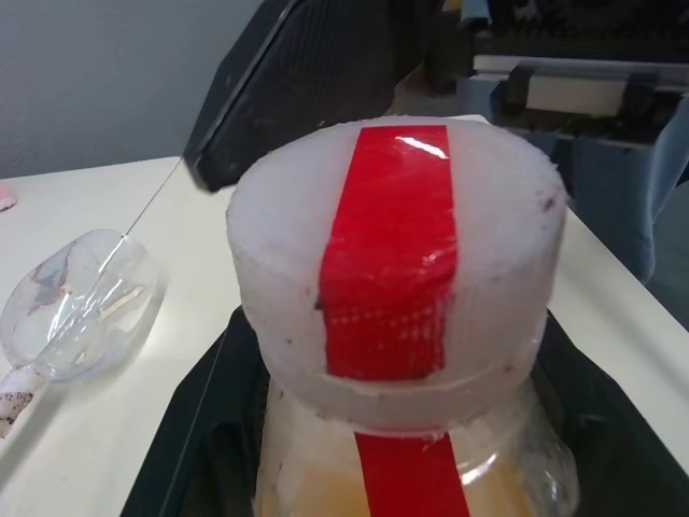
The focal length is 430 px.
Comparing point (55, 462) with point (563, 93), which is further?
point (55, 462)

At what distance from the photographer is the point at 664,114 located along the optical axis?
84mm

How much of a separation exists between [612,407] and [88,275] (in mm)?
373

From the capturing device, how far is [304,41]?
68mm

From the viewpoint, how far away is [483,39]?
99 millimetres

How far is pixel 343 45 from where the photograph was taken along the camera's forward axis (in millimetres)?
73

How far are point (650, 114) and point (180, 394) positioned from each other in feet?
0.341

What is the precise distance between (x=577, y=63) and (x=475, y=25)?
0.081 feet

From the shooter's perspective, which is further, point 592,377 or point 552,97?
point 552,97

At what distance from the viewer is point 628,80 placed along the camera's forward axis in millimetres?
87

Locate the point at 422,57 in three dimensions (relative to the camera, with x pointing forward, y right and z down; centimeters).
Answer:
(9.7, 1.8, -4.7)

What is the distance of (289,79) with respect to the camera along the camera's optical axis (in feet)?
0.226

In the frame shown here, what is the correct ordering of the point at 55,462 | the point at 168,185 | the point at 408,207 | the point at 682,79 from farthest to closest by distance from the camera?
the point at 168,185
the point at 55,462
the point at 682,79
the point at 408,207

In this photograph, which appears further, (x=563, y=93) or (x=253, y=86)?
(x=563, y=93)

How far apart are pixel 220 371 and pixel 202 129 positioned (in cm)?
3.9

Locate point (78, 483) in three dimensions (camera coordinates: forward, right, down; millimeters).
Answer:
(215, -134, 113)

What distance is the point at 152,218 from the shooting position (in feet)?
1.450

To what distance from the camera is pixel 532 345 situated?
61 millimetres

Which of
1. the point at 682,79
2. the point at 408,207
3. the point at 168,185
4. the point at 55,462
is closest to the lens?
the point at 408,207

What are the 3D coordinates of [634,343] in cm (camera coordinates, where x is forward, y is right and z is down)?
(23.0, 15.9, 4.4)

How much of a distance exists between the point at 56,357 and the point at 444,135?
313 mm

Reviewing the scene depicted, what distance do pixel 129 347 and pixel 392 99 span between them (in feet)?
0.868

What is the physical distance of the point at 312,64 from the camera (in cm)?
7.0
